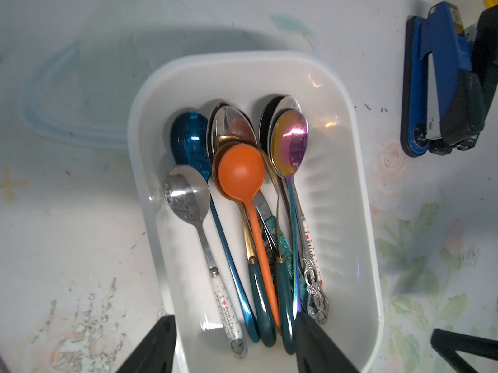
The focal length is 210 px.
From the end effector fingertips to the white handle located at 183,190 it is 0.099 m.
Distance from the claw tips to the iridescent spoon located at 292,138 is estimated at 0.146 m.
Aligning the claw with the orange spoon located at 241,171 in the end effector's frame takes 0.005 m to the right and 0.025 m up.
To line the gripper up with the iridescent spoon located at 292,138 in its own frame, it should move 0.051 m to the right and 0.047 m up.
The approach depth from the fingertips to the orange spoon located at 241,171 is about 0.107 m.
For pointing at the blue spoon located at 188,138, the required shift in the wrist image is up.
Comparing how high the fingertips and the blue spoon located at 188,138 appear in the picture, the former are lower.
